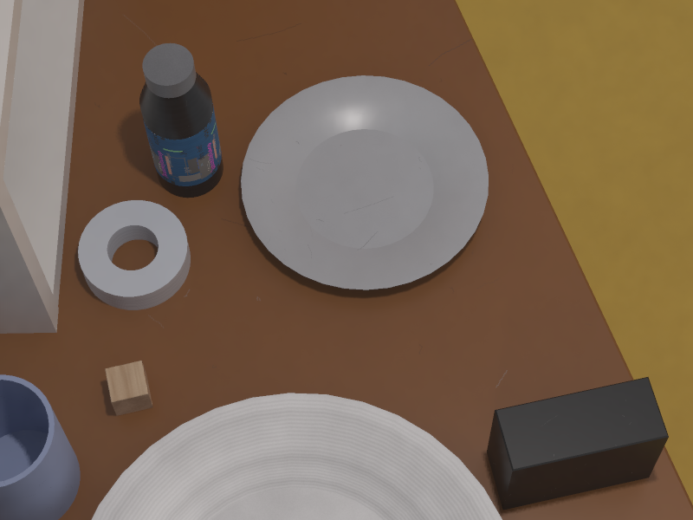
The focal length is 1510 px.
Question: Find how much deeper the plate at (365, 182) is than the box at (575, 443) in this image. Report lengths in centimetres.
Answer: 15.3 cm

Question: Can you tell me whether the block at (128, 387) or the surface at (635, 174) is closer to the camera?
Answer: The block at (128, 387)

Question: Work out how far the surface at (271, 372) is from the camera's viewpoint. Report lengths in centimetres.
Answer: 92.0 cm

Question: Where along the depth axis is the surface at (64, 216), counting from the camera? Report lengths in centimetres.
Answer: 96.8 cm

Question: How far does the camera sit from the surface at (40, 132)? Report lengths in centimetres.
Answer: 98.2 cm

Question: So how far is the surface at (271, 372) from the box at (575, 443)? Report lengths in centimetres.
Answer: 19.9 cm

